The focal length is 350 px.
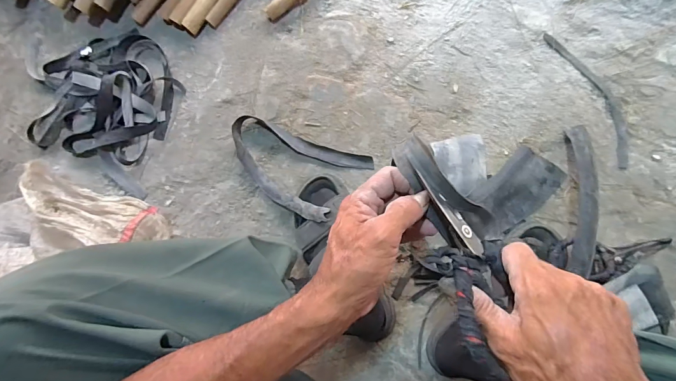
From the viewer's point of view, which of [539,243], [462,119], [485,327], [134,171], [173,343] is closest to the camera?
[485,327]

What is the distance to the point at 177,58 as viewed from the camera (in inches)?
28.74

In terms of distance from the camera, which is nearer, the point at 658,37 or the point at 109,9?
the point at 658,37

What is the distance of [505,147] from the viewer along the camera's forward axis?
0.63m

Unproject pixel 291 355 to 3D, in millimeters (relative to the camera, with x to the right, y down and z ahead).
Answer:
(-37, 131, 281)

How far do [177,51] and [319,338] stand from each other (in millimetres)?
682

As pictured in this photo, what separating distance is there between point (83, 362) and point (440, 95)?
61.6 centimetres

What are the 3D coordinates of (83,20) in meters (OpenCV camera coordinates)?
(-0.548, -0.367, 0.764)

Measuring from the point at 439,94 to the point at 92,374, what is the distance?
61.8 cm

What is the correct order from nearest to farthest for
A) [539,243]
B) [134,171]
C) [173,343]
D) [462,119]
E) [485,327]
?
[485,327] < [173,343] < [539,243] < [462,119] < [134,171]

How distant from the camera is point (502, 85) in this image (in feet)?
2.10

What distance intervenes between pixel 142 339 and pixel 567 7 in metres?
0.82

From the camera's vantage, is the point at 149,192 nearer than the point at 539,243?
No

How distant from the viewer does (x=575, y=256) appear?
537 mm

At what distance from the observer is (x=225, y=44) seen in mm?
716

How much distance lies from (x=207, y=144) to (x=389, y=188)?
0.49 m

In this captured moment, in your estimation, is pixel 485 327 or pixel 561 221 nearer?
pixel 485 327

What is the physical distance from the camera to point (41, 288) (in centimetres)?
28.4

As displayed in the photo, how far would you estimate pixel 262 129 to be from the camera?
0.68m

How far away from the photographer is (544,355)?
245 millimetres

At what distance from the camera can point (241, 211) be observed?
672 mm

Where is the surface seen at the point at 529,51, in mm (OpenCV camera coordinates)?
(344, -249, 636)
